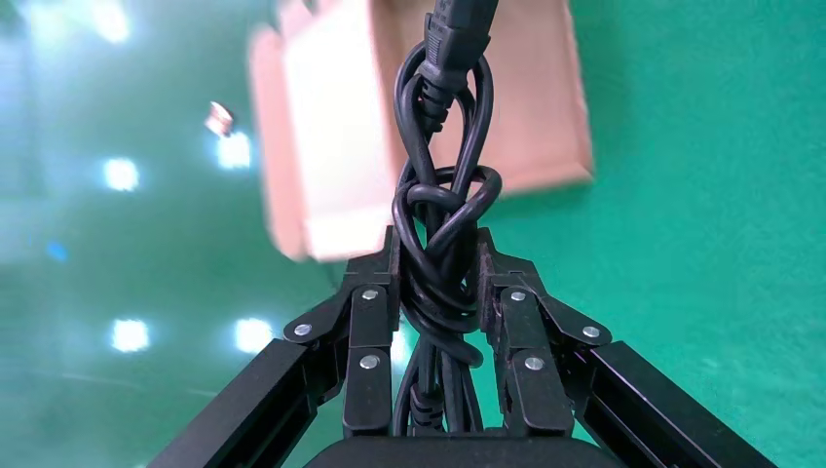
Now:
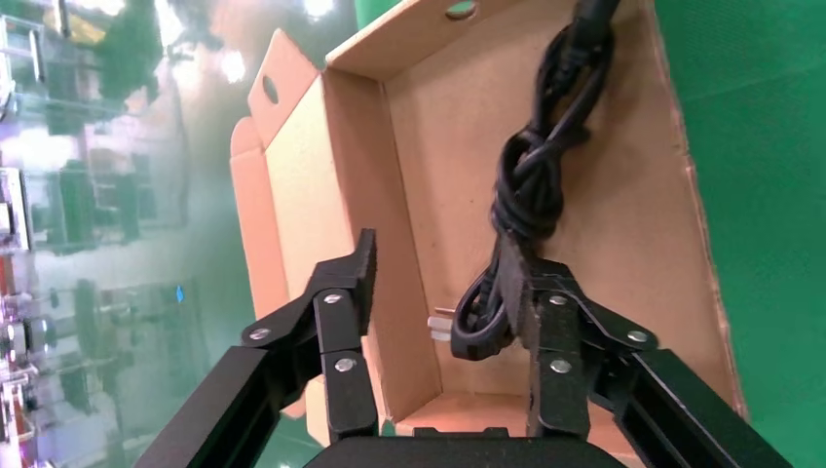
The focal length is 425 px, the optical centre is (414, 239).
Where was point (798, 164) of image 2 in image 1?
[606, 66]
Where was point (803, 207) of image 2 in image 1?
[607, 85]
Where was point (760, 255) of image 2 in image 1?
[589, 109]
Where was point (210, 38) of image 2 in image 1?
out of view
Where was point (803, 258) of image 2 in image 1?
[605, 109]
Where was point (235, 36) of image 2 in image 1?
out of view
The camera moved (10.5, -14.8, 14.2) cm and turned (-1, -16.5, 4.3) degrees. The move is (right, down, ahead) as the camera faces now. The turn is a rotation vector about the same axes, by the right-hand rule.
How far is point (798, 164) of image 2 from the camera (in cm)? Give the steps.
In image 1: (606, 66)
Lens distortion: small
With the camera's turn undone = (606, 66) rotated by (1, 16.5, -4.3) degrees = (765, 0)
Parallax in y = 0 − 164 = -164 px
Pixels from centre = 0 − 239 = -239 px
Depth = (focal length × move down − pixels from centre × move ahead) ÷ parallax = (425 × (-14.8) − (-239) × 14.2) ÷ (-164) = (-6290 − (-3393.8)) ÷ (-164) = -2896.2 ÷ (-164) = 17.7 cm
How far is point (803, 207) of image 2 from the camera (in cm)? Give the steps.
In image 1: (607, 85)
Lens distortion: small
With the camera's turn undone = (607, 85) rotated by (1, 16.5, -4.3) degrees = (768, 22)
Parallax in y = 22 − 207 = -185 px
Pixels from centre = 22 − 239 = -217 px
Depth = (focal length × move down − pixels from centre × move ahead) ÷ parallax = (425 × (-14.8) − (-217) × 14.2) ÷ (-185) = (-6290 − (-3081.4)) ÷ (-185) = -3208.6 ÷ (-185) = 17.3 cm
